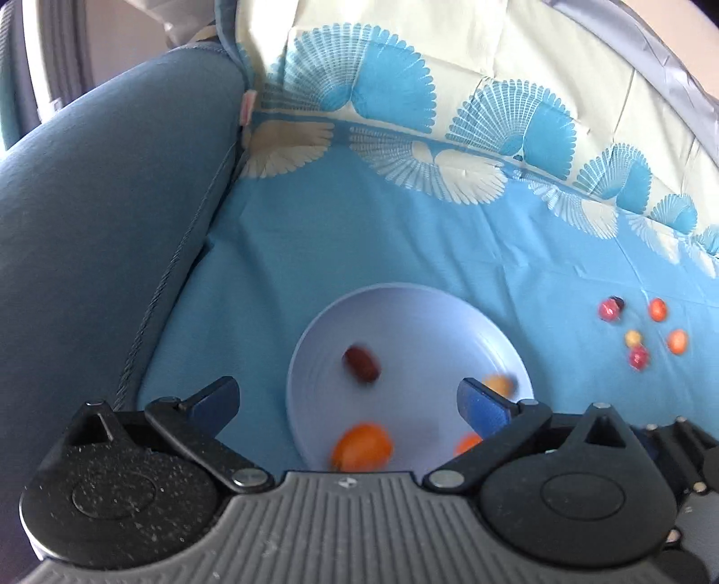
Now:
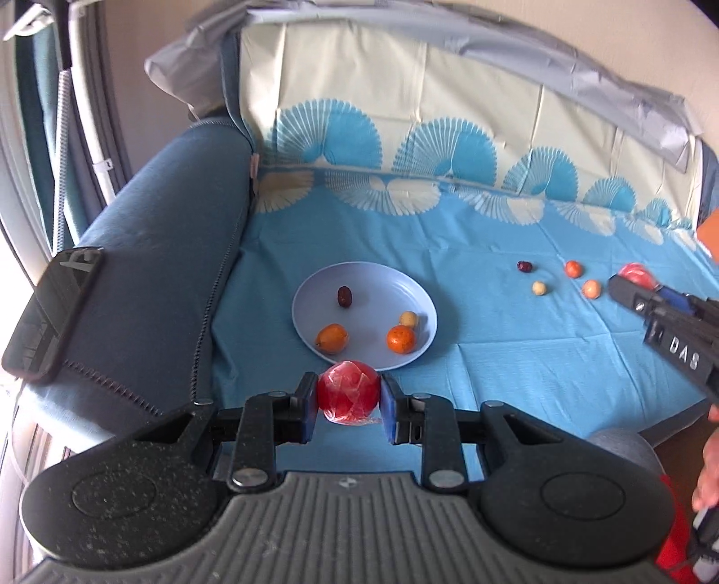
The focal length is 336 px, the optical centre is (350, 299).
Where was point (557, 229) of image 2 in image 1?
[633, 249]
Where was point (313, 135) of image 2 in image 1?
[339, 72]
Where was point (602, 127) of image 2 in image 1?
[683, 134]
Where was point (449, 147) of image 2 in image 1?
[523, 119]
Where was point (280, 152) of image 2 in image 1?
[288, 91]
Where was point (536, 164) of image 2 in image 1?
[615, 163]
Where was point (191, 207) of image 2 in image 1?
[107, 168]
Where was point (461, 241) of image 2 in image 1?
[541, 256]
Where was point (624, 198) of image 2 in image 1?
[686, 219]
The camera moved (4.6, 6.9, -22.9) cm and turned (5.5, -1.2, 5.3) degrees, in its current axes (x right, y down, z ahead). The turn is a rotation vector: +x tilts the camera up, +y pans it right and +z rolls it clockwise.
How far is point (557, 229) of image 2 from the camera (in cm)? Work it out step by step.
Same point in image 1: (633, 249)
Lens distortion: too large to triangulate
Depth by eye ≈ 70.6 cm
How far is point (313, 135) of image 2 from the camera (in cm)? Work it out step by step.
Same point in image 1: (339, 72)
Lens distortion: too large to triangulate
Depth by eye ≈ 67.2 cm
